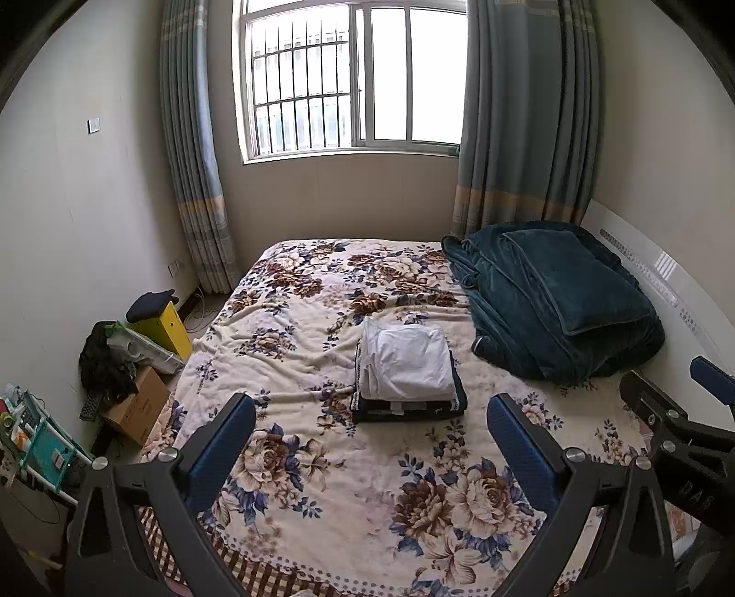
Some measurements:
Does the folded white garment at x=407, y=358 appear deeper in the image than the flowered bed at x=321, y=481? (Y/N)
Y

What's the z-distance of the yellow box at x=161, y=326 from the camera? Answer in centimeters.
About 122.4 cm

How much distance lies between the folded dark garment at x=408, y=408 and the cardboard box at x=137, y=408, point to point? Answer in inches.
About 51.4 in

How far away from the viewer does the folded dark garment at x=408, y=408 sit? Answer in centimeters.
About 68.3 cm

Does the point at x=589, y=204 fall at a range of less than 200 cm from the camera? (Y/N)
Y

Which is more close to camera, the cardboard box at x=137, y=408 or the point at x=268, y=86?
The cardboard box at x=137, y=408

